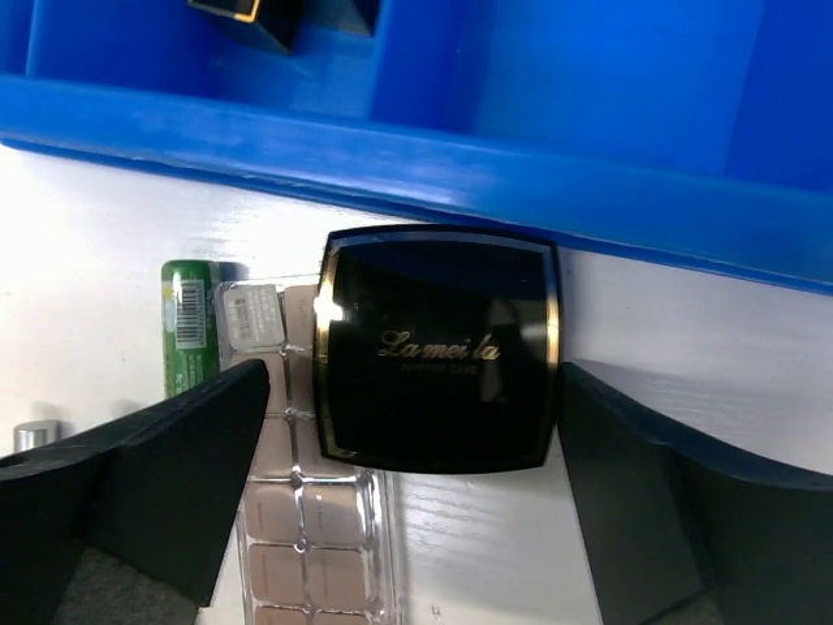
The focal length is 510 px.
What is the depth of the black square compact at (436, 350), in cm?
13.8
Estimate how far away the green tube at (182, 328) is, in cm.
16.4
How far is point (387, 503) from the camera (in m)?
0.165
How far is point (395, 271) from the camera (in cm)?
13.5
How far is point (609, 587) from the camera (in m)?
0.103
